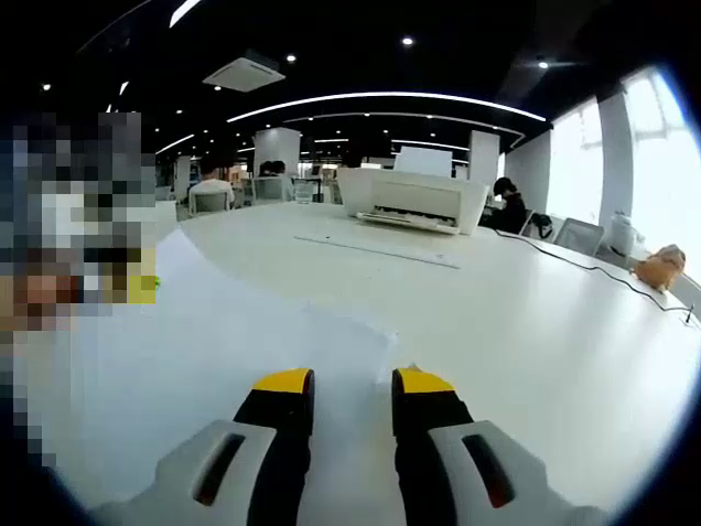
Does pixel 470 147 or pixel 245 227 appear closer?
pixel 245 227

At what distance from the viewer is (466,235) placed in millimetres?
583

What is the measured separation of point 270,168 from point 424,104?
334.0 cm

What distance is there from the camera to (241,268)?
264 millimetres

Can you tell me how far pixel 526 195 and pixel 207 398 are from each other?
559.4cm

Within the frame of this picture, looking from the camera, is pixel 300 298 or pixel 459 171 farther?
pixel 459 171

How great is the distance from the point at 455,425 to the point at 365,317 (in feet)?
0.435

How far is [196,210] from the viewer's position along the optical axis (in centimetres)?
212.1

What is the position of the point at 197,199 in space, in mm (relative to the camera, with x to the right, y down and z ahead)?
(-1656, -698, 2059)

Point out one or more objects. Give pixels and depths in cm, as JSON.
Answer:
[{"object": "sheets", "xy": [219, 351], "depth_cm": 12.8}]

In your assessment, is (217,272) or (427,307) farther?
(217,272)

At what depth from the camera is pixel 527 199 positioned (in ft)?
12.294

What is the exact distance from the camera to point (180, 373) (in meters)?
0.101

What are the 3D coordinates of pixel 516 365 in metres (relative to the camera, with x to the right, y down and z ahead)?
(0.120, 0.074, 0.124)

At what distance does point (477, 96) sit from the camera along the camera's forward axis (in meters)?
2.673

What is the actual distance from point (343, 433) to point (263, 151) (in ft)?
21.849

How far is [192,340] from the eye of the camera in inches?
5.18

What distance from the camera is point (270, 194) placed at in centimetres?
283.8
